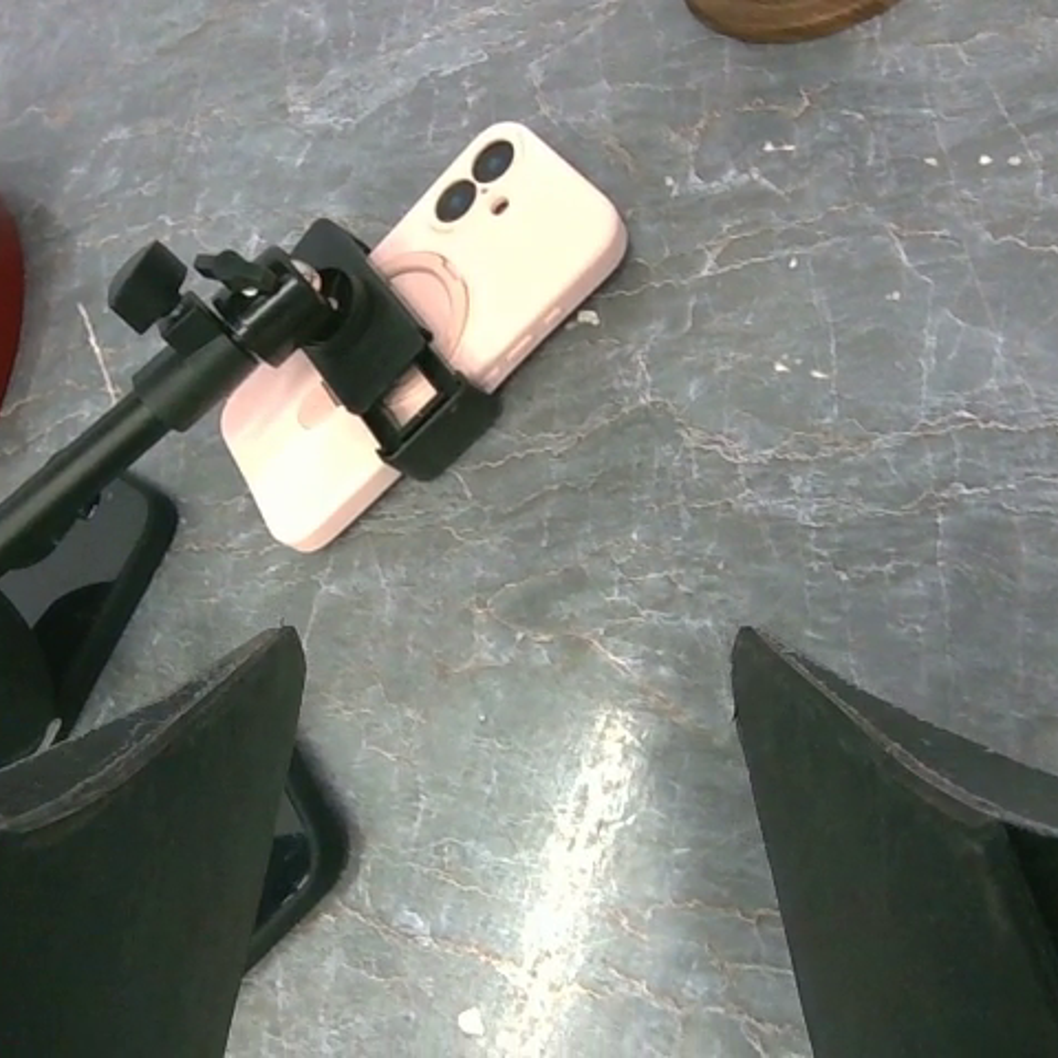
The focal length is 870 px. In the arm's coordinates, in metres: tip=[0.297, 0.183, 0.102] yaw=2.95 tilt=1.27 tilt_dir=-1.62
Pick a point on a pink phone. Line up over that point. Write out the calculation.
Pink phone: pixel (514, 236)
Going straight down, the gripper lands at: (661, 721)
Gap right in the image ≈ -0.030 m
Gap up in the image ≈ 0.149 m
Image right, in the arm's axes = (cos(yaw), sin(yaw)) = (cos(2.95), sin(2.95)) = (-0.982, 0.190)
Image up, in the arm's axes = (-sin(yaw), cos(yaw)) = (-0.190, -0.982)
Move = gap right × image right + gap up × image up = -0.030 × (-0.982, 0.190) + 0.149 × (-0.190, -0.982) = (0.001, -0.152) m
New position = tip + move = (0.297, 0.183) + (0.001, -0.152) = (0.298, 0.031) m
Distance to move = √(0.001² + (-0.152)²) = 0.152 m
Lined up already (within 0.02 m)? 0.152 ≥ 0.02, so no
